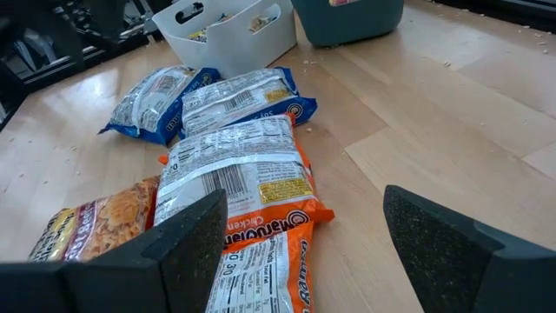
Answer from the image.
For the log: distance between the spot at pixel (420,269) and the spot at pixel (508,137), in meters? around 0.199 m
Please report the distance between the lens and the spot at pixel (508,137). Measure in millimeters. around 215 mm
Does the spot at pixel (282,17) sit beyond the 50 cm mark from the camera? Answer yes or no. no
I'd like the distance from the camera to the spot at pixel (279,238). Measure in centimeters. around 16.3 cm
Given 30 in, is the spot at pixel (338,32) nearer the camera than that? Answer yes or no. yes
